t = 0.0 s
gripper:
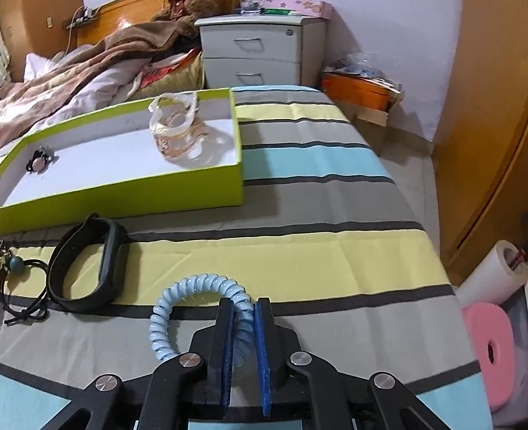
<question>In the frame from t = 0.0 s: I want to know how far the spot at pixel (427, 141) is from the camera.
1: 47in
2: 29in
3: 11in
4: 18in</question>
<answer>1</answer>
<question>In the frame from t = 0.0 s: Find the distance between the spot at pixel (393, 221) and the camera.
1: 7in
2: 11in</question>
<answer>1</answer>
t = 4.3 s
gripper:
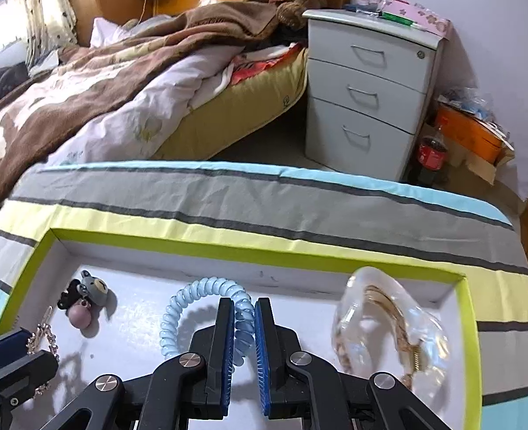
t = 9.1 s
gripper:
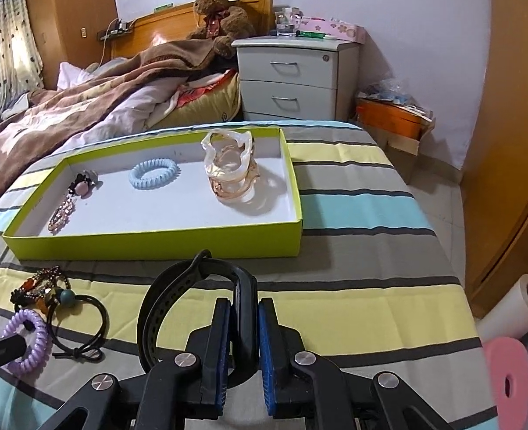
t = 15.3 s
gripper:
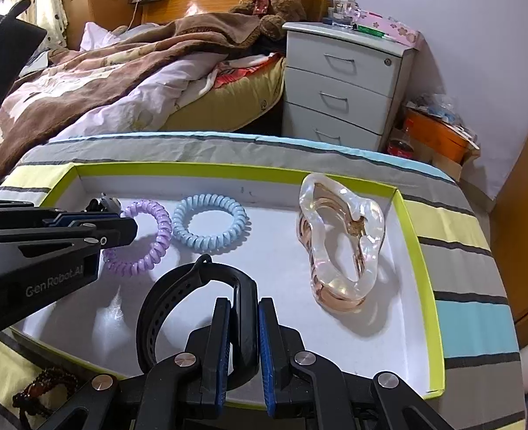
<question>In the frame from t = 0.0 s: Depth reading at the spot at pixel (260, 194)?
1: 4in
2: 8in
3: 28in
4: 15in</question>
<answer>2</answer>
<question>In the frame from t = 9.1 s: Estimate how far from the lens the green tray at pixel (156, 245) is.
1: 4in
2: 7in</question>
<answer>2</answer>
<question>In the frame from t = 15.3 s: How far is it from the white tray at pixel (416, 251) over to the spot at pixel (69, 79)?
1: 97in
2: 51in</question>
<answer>2</answer>
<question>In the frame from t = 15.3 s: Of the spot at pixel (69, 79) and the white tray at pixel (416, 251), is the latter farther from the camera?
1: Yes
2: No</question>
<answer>2</answer>
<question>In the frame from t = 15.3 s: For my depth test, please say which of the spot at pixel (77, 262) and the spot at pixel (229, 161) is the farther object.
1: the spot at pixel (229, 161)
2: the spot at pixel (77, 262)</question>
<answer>1</answer>
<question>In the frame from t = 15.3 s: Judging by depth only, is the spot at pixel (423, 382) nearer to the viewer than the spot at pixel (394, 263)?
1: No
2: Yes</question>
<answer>2</answer>
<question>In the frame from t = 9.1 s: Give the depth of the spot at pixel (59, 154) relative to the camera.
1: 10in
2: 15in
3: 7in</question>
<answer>2</answer>
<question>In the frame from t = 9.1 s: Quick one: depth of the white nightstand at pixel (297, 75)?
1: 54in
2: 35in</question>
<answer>2</answer>
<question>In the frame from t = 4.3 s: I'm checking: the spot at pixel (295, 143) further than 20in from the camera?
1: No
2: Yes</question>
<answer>2</answer>
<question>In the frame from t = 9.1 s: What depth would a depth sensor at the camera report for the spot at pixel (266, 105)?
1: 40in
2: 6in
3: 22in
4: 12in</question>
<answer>1</answer>
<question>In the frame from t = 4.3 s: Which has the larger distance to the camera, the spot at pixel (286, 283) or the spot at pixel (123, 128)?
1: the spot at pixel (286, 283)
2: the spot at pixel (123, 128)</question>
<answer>2</answer>
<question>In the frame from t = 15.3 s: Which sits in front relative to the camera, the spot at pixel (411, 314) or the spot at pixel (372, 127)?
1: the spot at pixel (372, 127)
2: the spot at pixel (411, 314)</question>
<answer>2</answer>
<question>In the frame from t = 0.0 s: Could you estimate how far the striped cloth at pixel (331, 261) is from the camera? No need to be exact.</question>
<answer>6in.</answer>
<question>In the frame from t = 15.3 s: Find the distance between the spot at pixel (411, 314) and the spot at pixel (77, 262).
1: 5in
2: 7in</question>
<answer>2</answer>
